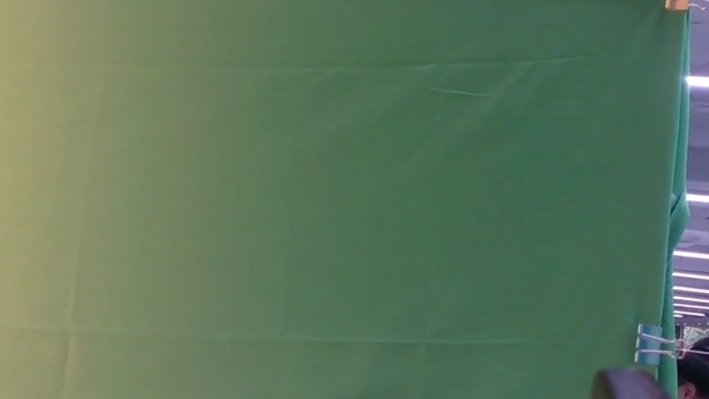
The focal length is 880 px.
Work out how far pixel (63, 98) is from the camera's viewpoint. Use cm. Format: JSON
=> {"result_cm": 76.0}
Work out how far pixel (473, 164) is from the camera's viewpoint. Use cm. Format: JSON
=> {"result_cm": 72.1}
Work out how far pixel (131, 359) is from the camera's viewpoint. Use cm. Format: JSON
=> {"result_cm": 73.8}
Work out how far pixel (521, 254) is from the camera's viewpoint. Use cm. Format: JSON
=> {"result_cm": 71.4}
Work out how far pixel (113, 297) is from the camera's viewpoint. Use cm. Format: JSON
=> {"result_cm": 74.3}
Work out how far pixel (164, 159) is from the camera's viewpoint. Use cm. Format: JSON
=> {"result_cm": 74.8}
